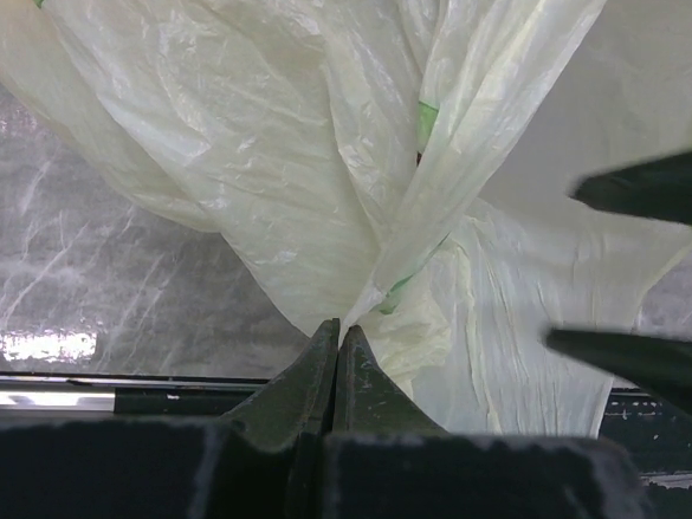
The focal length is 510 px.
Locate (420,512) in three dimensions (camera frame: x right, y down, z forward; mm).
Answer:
(4, 15, 30)

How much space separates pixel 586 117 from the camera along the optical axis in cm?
26.5

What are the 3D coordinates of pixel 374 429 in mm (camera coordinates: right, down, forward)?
(4, 25, 74)

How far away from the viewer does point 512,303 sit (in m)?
0.220

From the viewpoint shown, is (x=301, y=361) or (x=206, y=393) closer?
(x=301, y=361)

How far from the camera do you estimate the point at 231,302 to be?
11.02 inches

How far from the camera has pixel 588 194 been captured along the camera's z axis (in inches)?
5.99

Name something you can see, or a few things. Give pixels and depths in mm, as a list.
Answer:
- plastic bag [257, 162]: 175 mm

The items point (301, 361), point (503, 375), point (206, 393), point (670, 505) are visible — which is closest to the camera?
point (301, 361)

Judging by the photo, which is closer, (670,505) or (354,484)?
(354,484)

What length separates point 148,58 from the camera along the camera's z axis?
16.2 centimetres

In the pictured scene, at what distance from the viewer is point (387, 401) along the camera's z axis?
0.087 metres

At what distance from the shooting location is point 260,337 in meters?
0.288

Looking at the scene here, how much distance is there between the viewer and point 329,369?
0.342 ft

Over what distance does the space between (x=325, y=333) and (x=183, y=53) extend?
0.104 meters

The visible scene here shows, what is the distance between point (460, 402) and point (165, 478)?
0.657 ft

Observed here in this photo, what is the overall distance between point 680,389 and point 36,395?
0.274m

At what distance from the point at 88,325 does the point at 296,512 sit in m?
0.242
